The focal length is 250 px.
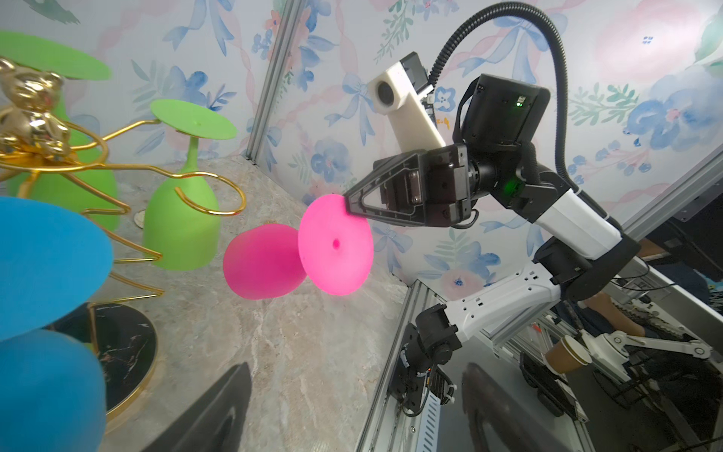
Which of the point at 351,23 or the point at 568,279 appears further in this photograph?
the point at 351,23

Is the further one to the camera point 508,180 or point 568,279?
point 568,279

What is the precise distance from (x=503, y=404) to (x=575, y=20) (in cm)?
74.6

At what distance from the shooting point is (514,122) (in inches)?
9.91

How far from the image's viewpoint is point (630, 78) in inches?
20.29

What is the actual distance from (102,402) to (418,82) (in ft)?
1.100

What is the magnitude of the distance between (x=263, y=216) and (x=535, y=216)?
2.015 feet

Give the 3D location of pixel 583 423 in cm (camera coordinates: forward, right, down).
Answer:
(71.6, 64.6, 50.6)

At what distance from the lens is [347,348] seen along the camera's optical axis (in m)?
0.527

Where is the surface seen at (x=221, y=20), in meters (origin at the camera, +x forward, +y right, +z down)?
(0.600, -0.317, -0.468)

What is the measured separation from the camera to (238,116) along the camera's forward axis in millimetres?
803

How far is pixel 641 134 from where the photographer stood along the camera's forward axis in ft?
1.767

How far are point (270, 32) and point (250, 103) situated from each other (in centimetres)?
19.5

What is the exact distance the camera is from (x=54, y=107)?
0.161 m

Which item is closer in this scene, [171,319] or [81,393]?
[81,393]

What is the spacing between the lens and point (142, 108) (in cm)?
56.4

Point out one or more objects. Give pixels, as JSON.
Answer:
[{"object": "ribbed black hose", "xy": [561, 98]}]

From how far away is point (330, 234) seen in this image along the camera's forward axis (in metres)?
0.201
